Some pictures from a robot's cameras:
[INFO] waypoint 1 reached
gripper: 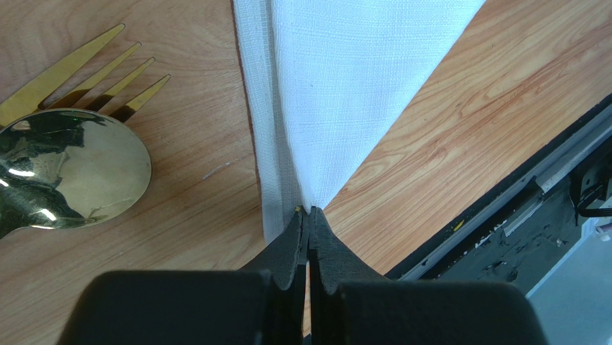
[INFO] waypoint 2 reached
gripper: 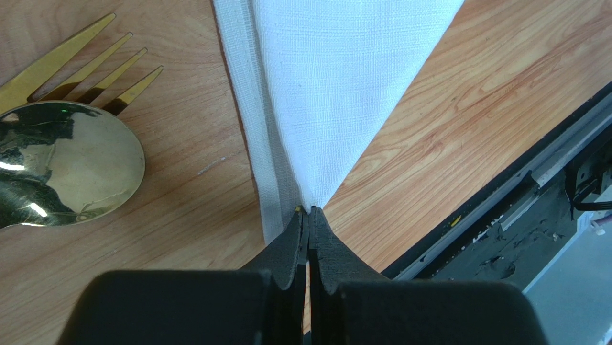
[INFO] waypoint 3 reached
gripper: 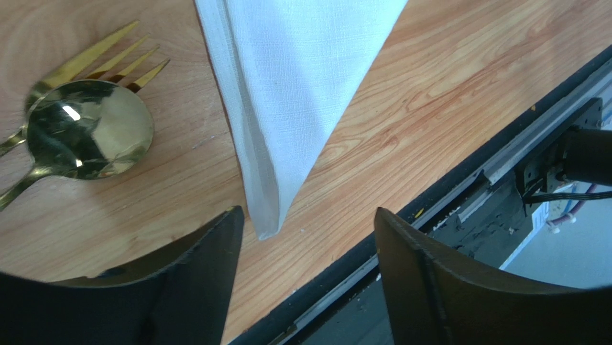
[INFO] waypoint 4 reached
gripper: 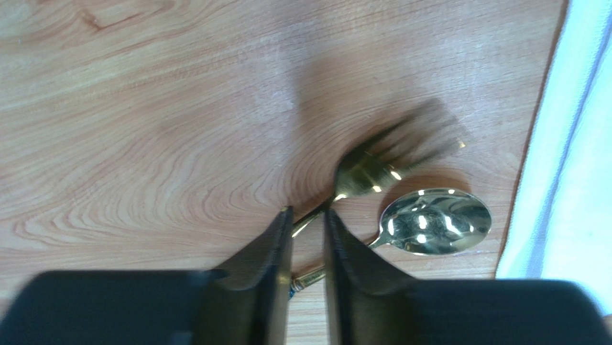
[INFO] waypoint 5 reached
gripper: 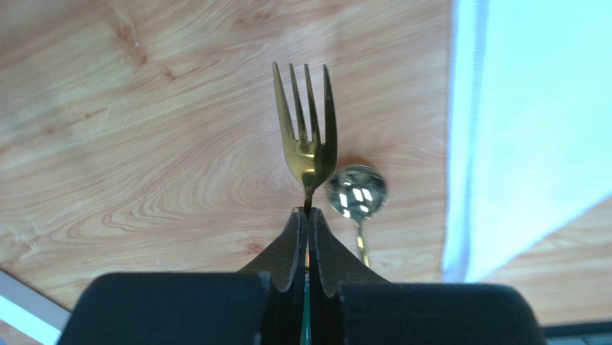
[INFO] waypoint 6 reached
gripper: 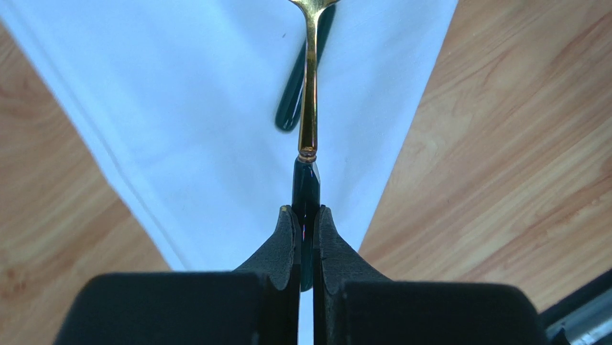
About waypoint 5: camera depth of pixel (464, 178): 0.20 meters
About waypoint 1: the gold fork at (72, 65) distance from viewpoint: 0.10 meters
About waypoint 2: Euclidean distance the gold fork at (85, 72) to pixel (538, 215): 0.35 meters
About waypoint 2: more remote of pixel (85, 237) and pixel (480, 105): Pixel (480, 105)
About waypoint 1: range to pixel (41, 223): 0.10 meters
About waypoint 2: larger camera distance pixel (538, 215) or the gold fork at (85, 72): Pixel (538, 215)
